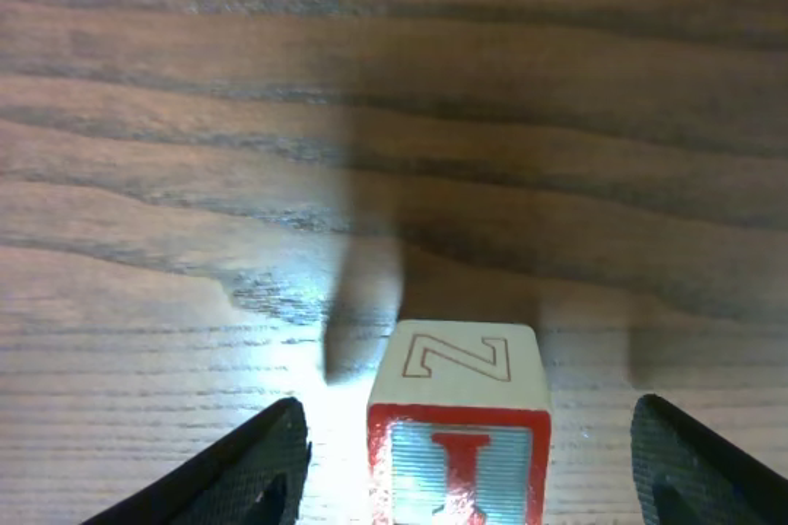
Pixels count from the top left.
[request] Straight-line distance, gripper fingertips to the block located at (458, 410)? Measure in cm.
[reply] 2.4 cm
